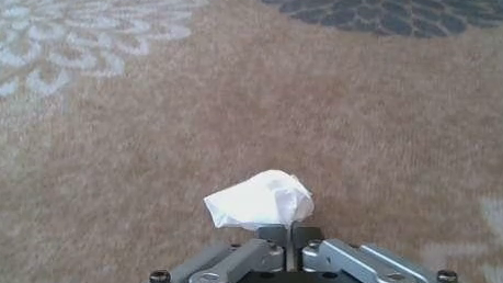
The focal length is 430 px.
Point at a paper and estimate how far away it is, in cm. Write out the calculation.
Position in the image: (273, 197)
Edges: (215, 225), (303, 186)
Apparent size = sqrt((303 - 215)^2 + (225 - 186)^2) = 96 px
Actual size: about 4.8 cm
Distance from the camera = focal length * actual size / apparent size = 430 * 4.8 / 96 = 21.5 cm
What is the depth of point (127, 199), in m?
0.27
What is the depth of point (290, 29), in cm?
47.4
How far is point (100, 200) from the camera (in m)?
0.26
